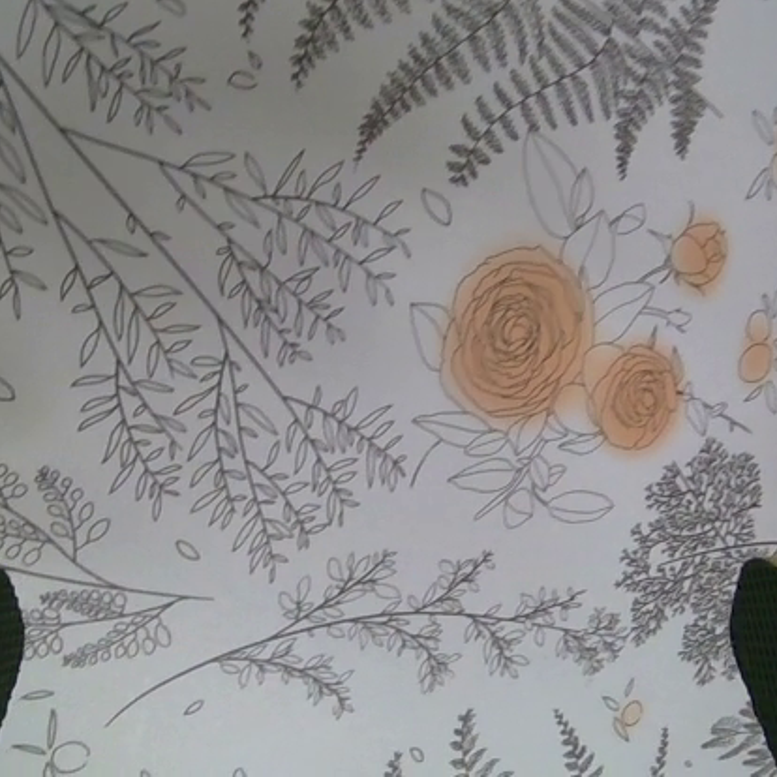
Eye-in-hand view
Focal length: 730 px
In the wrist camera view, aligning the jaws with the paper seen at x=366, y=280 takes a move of 0.001 m left and 0.016 m up.
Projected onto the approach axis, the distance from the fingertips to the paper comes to 0.068 m.
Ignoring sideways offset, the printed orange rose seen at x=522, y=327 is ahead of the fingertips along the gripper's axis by 0.080 m.
